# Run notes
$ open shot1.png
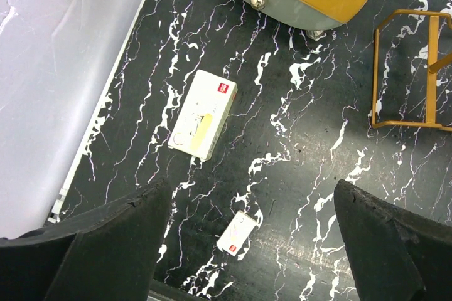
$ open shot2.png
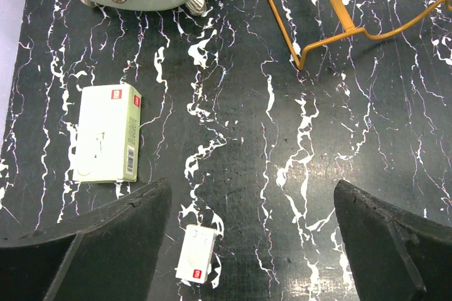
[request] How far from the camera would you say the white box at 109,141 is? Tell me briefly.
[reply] Somewhere near 30 centimetres.
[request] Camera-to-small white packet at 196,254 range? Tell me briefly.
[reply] About 28 centimetres.
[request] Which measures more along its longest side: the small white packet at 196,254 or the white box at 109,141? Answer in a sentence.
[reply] The white box is larger.
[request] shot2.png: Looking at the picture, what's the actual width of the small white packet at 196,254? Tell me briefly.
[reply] roughly 3 centimetres
